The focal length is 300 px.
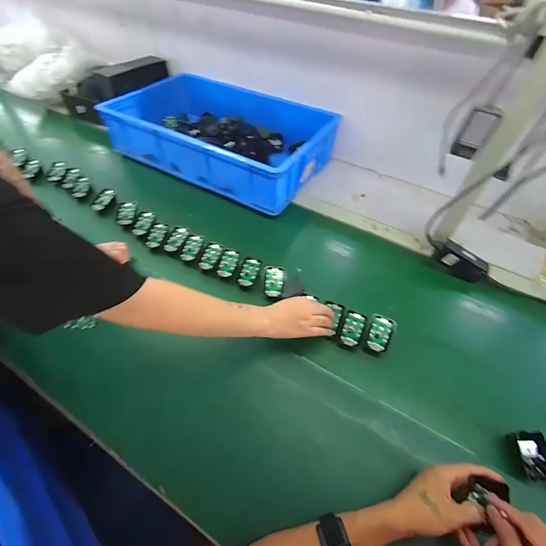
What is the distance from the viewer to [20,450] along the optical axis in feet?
2.03

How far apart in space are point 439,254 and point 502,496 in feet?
1.49

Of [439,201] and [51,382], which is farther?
[439,201]

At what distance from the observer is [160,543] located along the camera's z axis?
2.272ft

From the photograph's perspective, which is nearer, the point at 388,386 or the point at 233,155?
the point at 233,155

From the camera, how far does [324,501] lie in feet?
1.57

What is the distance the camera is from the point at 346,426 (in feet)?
1.69

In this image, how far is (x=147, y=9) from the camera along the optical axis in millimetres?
1105

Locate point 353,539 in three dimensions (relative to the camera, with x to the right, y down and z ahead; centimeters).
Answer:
(10.4, 34.3, 39.0)

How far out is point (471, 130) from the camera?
1.806ft

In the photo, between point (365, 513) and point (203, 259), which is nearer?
point (365, 513)

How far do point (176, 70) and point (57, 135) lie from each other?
608 millimetres

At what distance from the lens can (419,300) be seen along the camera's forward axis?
768 millimetres

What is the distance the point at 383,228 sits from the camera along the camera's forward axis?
816 mm

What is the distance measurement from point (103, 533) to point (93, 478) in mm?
116

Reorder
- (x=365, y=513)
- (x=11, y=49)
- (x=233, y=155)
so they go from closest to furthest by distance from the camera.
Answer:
1. (x=365, y=513)
2. (x=233, y=155)
3. (x=11, y=49)

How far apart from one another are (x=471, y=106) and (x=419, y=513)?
653 millimetres

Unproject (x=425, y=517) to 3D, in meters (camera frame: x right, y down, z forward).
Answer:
(0.195, 0.313, 0.388)

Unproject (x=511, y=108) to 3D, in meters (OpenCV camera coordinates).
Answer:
(0.394, -0.272, 0.500)

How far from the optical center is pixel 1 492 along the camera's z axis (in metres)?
0.51

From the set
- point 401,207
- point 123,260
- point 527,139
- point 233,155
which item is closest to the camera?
point 527,139

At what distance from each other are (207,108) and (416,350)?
107.6cm

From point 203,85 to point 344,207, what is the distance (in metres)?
0.68
